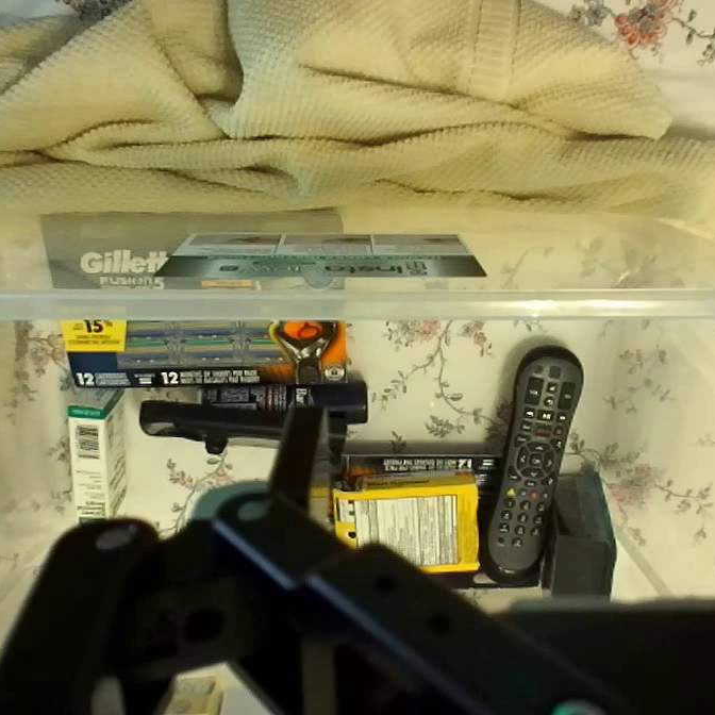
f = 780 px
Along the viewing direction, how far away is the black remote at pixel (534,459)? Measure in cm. Roughly 58.3 cm.
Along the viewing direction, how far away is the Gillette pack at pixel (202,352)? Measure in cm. Roughly 56.6 cm.
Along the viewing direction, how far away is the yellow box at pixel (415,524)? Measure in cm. Roughly 59.8 cm.
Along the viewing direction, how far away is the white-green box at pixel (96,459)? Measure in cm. Roughly 58.0 cm.
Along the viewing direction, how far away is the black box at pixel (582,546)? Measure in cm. Roughly 55.9 cm.
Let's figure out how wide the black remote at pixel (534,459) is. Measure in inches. Just about 1.6 in.
